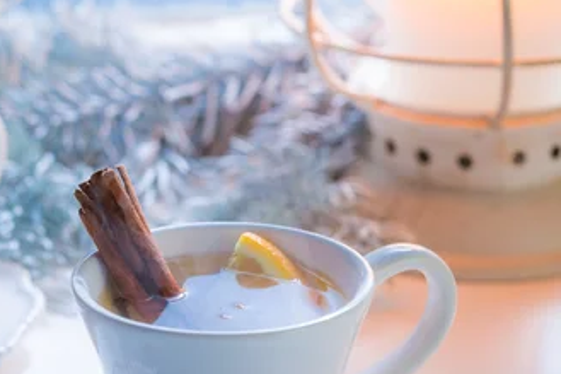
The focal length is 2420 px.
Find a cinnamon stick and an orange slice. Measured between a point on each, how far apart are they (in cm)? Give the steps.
Cinnamon stick: pixel (127, 241), depth ≈ 83.0 cm
Orange slice: pixel (261, 258), depth ≈ 84.3 cm
Gap across the image ≈ 4.7 cm
Depth gap = 84.3 - 83.0 = 1.3 cm
Distance = √(gap across the image² + depth gap²) = √(4.7² + 1.3²) = 4.9 cm
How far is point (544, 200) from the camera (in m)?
1.076
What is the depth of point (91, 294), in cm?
81.7
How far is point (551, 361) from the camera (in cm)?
95.8
